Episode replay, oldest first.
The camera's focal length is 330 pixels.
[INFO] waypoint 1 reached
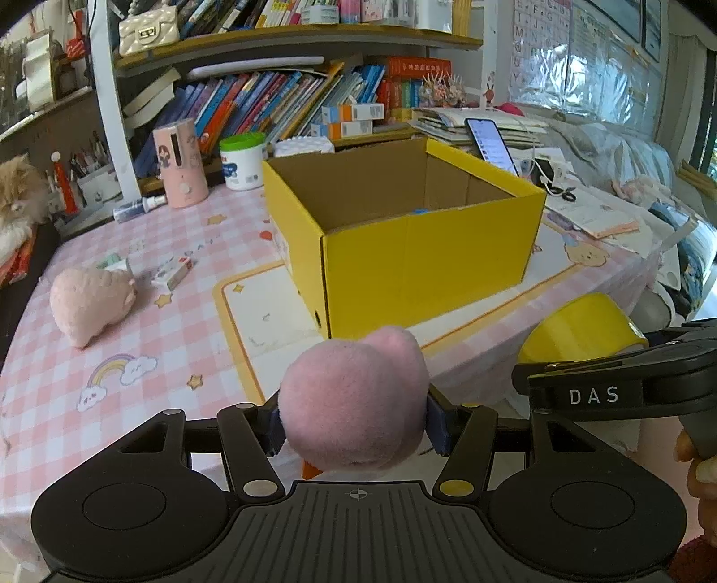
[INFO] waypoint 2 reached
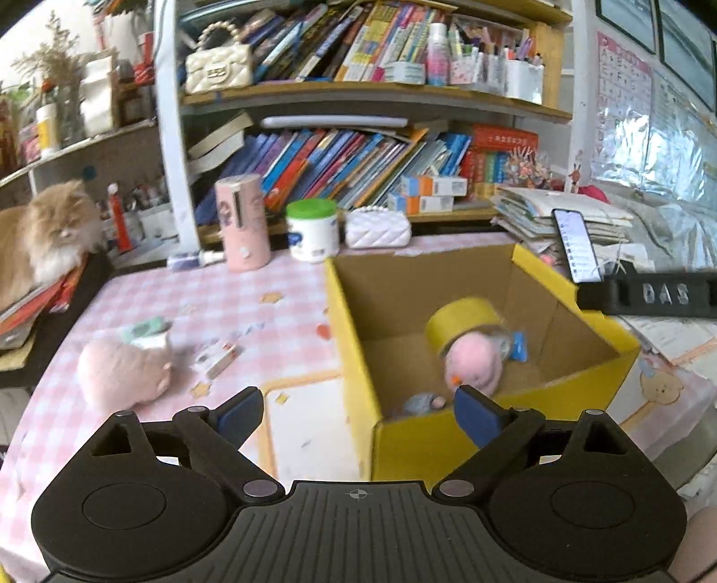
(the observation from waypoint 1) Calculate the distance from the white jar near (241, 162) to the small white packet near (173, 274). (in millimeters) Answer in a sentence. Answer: That's roughly 290 millimetres.
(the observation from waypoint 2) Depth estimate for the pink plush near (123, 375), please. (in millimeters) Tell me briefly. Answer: Somewhere near 266 millimetres.
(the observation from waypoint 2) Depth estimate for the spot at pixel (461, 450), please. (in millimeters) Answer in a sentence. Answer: Its depth is about 203 millimetres.
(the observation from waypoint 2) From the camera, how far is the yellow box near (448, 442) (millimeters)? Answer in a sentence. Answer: It's about 193 millimetres away.
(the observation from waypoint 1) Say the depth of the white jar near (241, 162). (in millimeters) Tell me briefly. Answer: Close to 543 millimetres.
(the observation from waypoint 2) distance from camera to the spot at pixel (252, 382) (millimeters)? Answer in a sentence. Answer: It's 350 millimetres away.
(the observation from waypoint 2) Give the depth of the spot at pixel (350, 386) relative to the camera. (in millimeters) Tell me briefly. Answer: Around 259 millimetres.
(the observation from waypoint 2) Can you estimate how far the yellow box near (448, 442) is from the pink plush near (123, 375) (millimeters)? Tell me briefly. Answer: Somewhere around 298 millimetres.
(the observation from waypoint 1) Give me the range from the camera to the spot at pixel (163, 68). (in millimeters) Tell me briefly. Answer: About 498 millimetres from the camera.
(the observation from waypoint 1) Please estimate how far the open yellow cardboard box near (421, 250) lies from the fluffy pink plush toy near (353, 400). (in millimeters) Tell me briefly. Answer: Roughly 179 millimetres.
